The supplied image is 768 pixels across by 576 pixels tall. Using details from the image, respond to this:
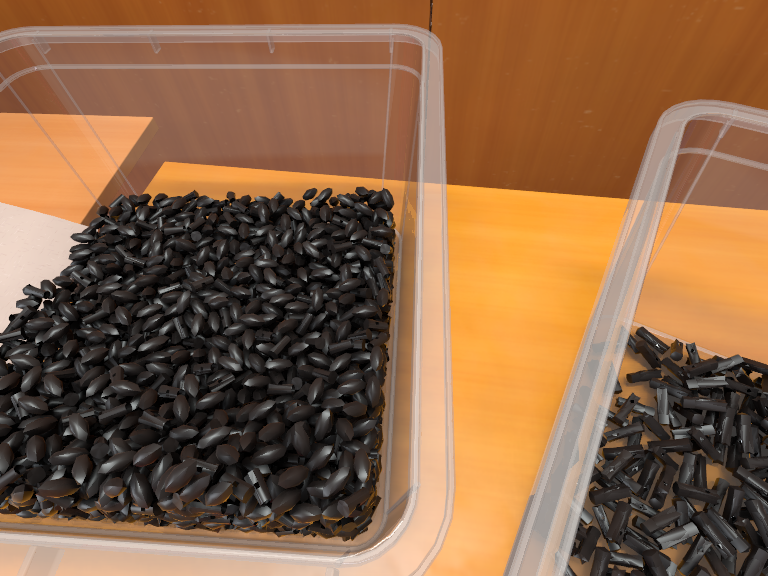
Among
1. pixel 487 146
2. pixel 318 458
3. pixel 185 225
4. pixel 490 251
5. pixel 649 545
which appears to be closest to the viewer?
pixel 318 458

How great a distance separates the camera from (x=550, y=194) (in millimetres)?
406

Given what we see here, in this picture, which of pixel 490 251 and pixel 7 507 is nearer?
pixel 7 507

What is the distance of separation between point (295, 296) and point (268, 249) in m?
0.05

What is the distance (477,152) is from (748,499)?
52.8 cm

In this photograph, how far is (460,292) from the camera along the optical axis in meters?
0.34

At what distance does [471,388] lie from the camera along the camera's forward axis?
29.9cm

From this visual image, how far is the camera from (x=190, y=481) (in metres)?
0.17

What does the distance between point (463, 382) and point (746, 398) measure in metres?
0.18

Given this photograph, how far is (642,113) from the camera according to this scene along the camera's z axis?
0.56m

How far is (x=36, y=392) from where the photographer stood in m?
0.25

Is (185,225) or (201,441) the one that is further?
(185,225)

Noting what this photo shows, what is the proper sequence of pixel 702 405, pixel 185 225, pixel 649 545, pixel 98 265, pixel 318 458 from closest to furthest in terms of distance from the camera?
pixel 318 458 < pixel 649 545 < pixel 702 405 < pixel 98 265 < pixel 185 225

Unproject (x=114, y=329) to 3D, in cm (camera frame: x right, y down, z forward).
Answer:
(-17.0, 2.6, 27.4)

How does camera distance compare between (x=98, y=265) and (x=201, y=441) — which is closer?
(x=201, y=441)

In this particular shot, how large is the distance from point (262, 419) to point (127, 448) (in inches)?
2.45

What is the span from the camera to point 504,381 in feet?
0.99

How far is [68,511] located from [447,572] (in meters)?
0.21

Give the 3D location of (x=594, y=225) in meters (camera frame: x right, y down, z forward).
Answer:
(0.185, -0.055, 0.381)

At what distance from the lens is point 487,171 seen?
2.225 ft

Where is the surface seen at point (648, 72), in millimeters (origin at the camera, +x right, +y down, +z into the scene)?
(319, -260, 524)

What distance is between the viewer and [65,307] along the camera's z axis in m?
0.28

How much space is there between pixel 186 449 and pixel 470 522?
162 millimetres
